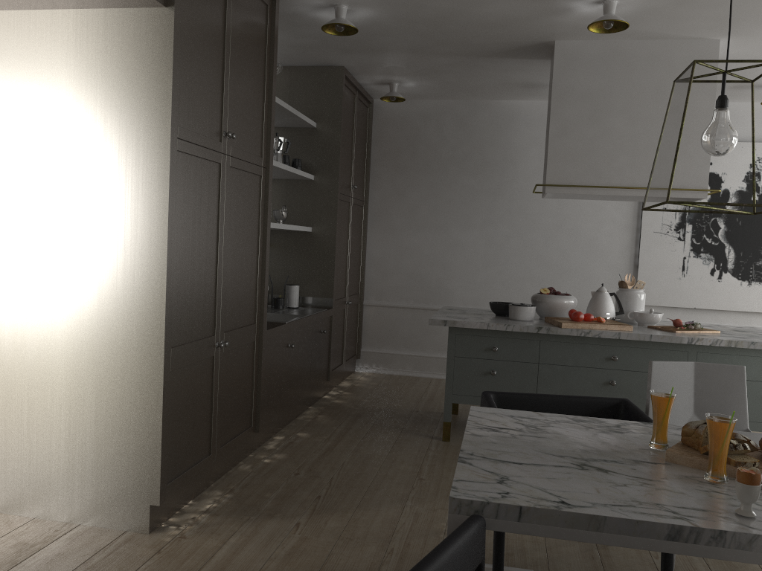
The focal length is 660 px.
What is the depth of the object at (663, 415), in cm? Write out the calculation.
Endpoints: (662, 391), (662, 450)
Physical size ~ 16.8 cm
Apparent size = 450 - 391 = 59 px
Distance = focal length * physical size / apparent size = 660 * 16.8 / 59 = 187.9 cm
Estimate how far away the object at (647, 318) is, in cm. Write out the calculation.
Endpoints: (629, 318), (663, 313)
Physical size ~ 20.4 cm
Apparent size = sqrt((663 - 629)**2 + (318 - 313)**2) = 34 px
Distance = focal length * physical size / apparent size = 660 * 20.4 / 34 = 396.0 cm
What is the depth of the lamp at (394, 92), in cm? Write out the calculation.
Endpoints: (380, 99), (405, 99)
Physical size ~ 19.6 cm
Apparent size = 405 - 380 = 25 px
Distance = focal length * physical size / apparent size = 660 * 19.6 / 25 = 517.4 cm
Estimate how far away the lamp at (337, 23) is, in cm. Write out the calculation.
Endpoints: (321, 29), (357, 29)
Physical size ~ 19.4 cm
Apparent size = 357 - 321 = 36 px
Distance = focal length * physical size / apparent size = 660 * 19.4 / 36 = 355.7 cm
